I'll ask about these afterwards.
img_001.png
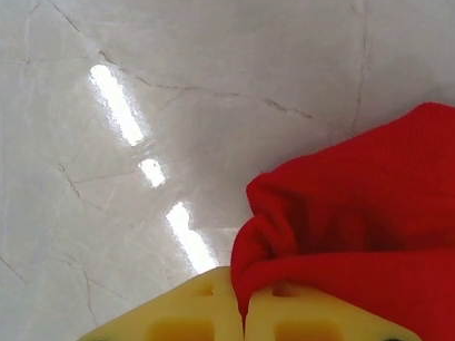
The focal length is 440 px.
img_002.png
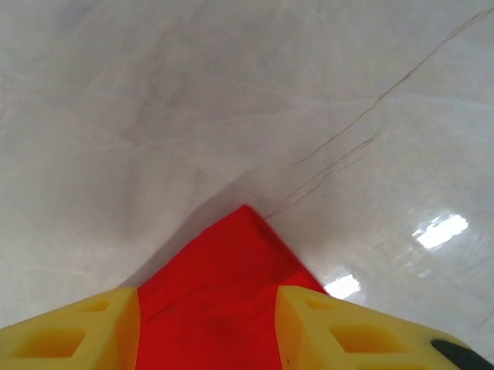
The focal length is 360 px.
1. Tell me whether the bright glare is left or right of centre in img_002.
right
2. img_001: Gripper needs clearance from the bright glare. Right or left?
right
